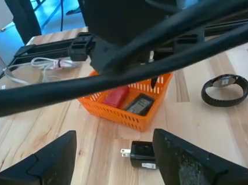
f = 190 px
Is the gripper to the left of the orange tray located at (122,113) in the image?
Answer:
yep
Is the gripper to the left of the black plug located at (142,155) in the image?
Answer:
yep
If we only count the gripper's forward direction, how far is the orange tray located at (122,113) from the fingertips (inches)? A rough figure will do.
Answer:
about 7 inches
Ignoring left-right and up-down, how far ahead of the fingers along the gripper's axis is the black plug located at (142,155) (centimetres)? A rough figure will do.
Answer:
about 13 centimetres
